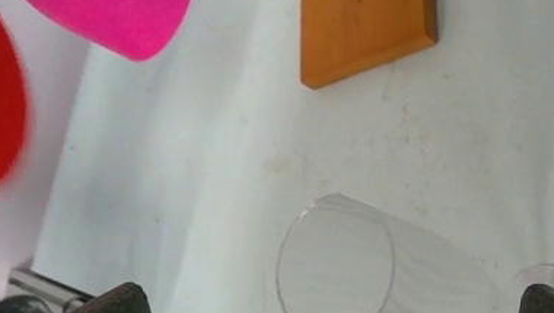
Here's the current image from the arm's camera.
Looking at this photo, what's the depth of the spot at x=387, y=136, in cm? about 47.7cm
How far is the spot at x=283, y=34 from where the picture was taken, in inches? about 23.4in
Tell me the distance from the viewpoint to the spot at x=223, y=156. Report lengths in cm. about 60.7cm
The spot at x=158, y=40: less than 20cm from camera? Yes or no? no
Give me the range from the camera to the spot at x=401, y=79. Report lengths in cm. about 48.3cm
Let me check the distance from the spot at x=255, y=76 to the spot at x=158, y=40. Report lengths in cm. about 22.3cm
